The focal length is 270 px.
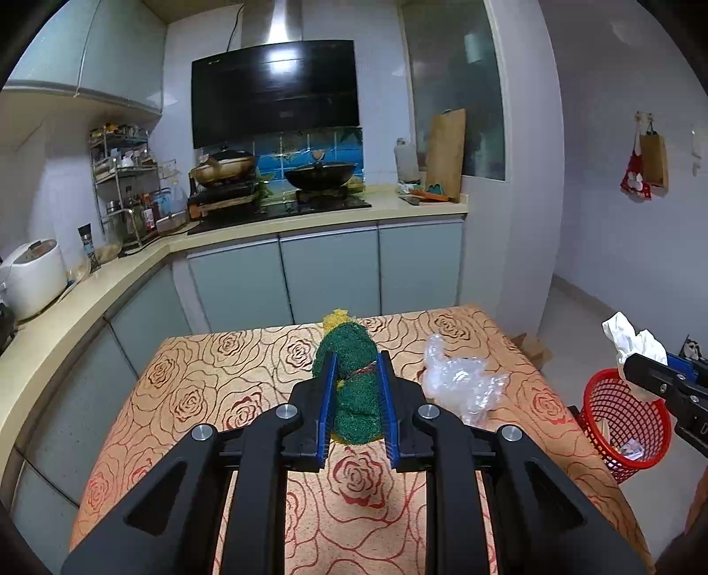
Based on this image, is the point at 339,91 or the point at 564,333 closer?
the point at 339,91

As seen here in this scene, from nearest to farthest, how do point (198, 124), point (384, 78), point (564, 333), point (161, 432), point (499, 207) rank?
1. point (161, 432)
2. point (499, 207)
3. point (198, 124)
4. point (384, 78)
5. point (564, 333)

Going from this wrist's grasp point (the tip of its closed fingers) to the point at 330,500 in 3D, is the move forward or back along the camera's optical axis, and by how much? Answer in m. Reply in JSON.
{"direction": "forward", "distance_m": 0.080}

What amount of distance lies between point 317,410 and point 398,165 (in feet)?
5.05

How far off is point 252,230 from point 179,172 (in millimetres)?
767

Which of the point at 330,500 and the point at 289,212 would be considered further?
the point at 289,212

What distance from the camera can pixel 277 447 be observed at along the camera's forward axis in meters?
0.06

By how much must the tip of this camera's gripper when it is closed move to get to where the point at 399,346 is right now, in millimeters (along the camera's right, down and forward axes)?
(74, 48, 296)

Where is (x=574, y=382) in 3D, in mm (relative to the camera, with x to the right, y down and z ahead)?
(1144, 460, 1011)

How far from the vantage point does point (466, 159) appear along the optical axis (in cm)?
93.6

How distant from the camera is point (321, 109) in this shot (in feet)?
3.65

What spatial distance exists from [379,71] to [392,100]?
0.20m

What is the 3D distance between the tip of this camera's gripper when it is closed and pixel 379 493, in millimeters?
183

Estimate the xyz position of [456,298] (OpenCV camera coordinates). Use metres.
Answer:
(0.476, 0.020, 1.203)

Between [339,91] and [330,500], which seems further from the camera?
[339,91]

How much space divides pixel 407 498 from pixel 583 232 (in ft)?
7.56

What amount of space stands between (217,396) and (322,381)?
0.33m

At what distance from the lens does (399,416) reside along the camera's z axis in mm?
74

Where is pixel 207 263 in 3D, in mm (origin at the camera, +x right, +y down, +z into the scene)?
(-535, -111, 898)

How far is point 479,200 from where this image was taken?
3.023 ft

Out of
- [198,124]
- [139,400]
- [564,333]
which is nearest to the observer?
[139,400]

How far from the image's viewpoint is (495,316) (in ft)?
3.13

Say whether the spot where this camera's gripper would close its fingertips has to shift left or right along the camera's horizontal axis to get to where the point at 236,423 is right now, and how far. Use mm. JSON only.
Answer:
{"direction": "left", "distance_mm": 150}

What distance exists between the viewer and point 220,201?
93.2 cm

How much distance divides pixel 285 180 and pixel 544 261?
129.5cm

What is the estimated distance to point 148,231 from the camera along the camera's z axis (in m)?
0.96

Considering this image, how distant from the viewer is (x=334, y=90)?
107.2cm
